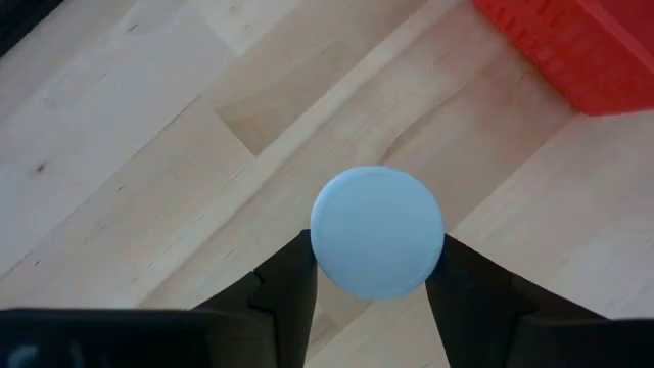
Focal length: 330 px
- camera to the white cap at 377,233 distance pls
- It's 8.3 cm away.
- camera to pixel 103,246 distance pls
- The camera is 16.6 cm from pixel 103,246.
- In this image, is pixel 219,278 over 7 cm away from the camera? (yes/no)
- Yes.
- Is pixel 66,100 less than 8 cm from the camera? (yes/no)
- No.
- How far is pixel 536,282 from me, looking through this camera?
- 15.5 cm.
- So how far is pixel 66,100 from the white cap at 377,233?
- My estimate is 18.6 cm.
